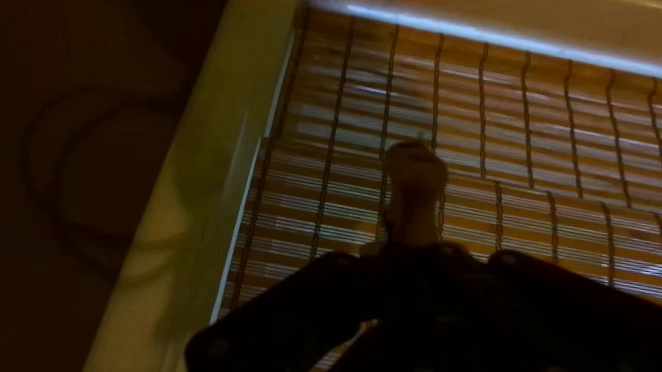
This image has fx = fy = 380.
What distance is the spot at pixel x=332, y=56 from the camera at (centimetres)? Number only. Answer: 42.1
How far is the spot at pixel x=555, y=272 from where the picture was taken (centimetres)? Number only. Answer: 11.4
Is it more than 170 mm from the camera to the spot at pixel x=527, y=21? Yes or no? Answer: Yes.
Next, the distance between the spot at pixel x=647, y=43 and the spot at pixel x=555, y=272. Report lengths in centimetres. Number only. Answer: 45.8
